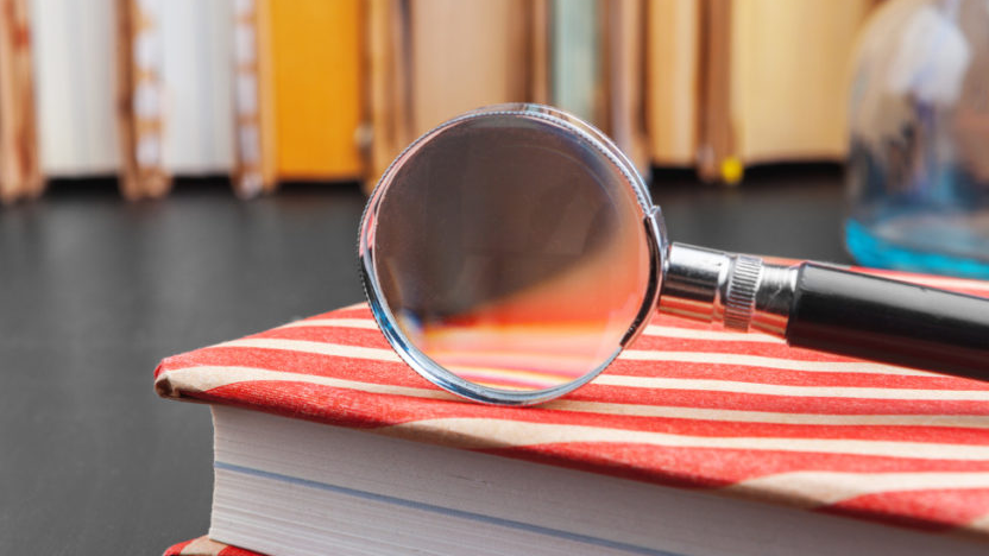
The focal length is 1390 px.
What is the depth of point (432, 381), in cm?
23.5
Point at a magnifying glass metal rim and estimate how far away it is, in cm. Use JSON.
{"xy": [585, 143], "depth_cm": 22.6}
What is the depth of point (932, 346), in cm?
21.6
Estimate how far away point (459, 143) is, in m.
0.235
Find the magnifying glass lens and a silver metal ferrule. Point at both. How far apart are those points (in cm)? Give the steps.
Magnifying glass lens: at (510, 252), depth ~ 23.6 cm
Silver metal ferrule: at (728, 290), depth ~ 22.1 cm
Offset in the image plane ~ 3.4 cm
Depth offset = 23.6 - 22.1 = 1.5 cm
Total distance = sqrt(offset in the image plane**2 + depth offset**2) = sqrt(3.4**2 + 1.5**2) = 3.7 cm
